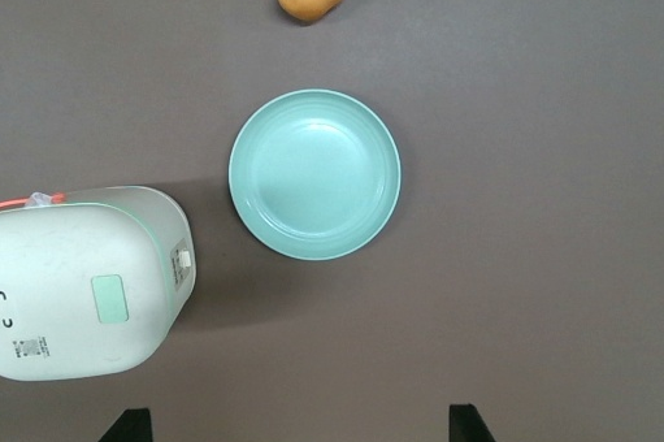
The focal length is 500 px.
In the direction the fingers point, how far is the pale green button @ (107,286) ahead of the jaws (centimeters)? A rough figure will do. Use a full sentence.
In the gripper's forward direction, the gap from the tips to the pale green button @ (107,286) measures 28 centimeters.
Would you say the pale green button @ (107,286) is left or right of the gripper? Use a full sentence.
Compared with the jaws, the pale green button @ (107,286) is off to the left.
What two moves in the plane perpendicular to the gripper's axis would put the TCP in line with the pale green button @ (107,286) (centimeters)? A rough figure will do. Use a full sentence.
The alignment correction needed for the pale green button @ (107,286) in gripper coordinates is 19 centimeters to the left and 3 centimeters down.
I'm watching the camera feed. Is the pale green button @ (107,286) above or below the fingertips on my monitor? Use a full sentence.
The pale green button @ (107,286) appears above the fingertips in the picture.
